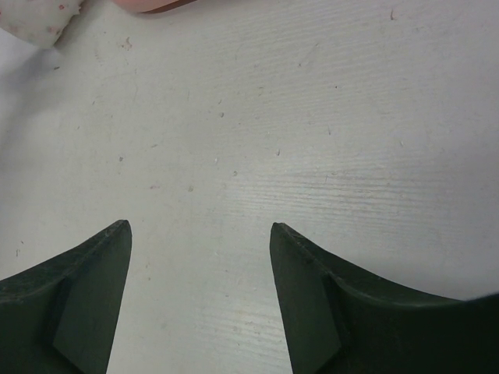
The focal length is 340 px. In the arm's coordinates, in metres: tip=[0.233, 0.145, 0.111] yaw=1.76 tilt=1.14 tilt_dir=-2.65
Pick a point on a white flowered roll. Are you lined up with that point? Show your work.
White flowered roll: pixel (35, 19)
Going straight down, the gripper lands at: (286, 234)
Gap right in the image ≈ -0.266 m
Gap up in the image ≈ 0.247 m
Image right, in the arm's axes = (cos(yaw), sin(yaw)) = (cos(1.76), sin(1.76)) = (-0.188, 0.982)
Image up, in the arm's axes = (-sin(yaw), cos(yaw)) = (-0.982, -0.188)
Move = gap right * image right + gap up * image up = -0.266 * (-0.188, 0.982) + 0.247 * (-0.982, -0.188) = (-0.193, -0.308) m
New position = tip + move = (0.233, 0.145) + (-0.193, -0.308) = (0.040, -0.163) m
Distance to move = sqrt((-0.193)^2 + (-0.308)^2) = 0.363 m
Lined up (within 0.02 m)? 0.363 >= 0.02, so no
